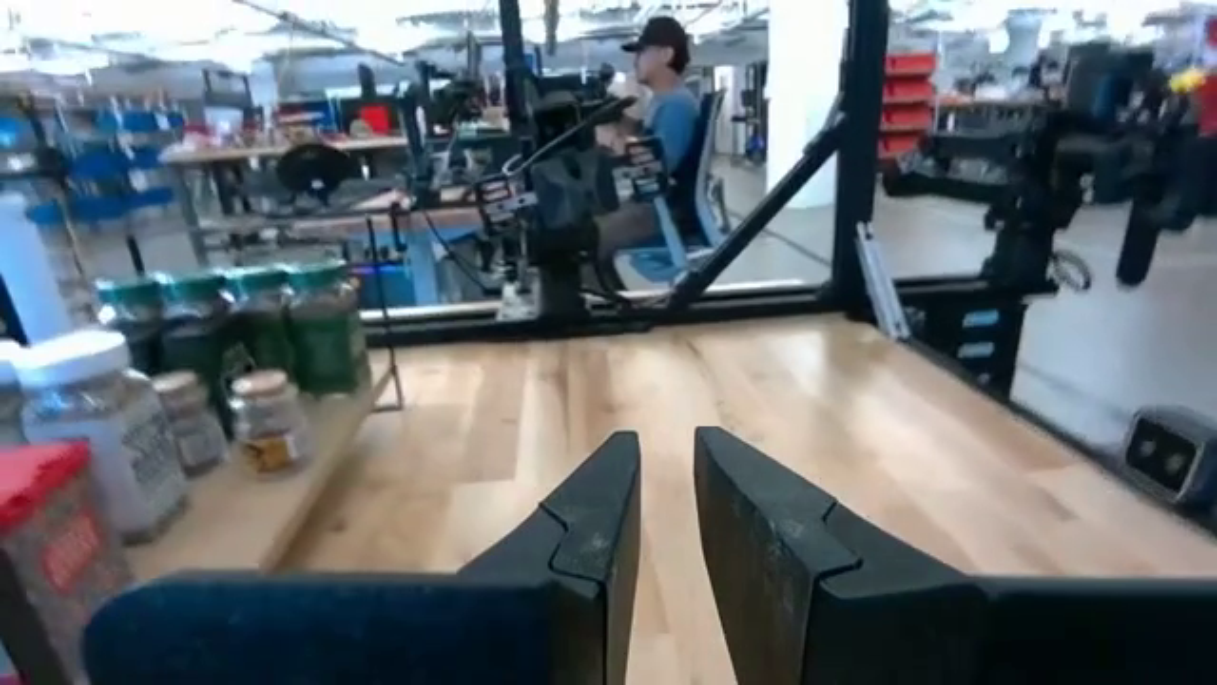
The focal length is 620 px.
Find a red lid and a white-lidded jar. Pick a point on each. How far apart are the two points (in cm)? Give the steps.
Red lid: pixel (40, 467), depth ≈ 24.6 cm
White-lidded jar: pixel (90, 398), depth ≈ 30.7 cm
Offset across the image ≈ 4.0 cm
Depth offset = 30.7 − 24.6 = 6.1 cm
Distance = √(offset across the image² + depth offset²) = √(4.0² + 6.1²) = 7.3 cm
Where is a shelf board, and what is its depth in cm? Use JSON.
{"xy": [238, 524], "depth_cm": 34.1}
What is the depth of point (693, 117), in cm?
247.5
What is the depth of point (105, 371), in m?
0.311
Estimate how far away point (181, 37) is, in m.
3.414
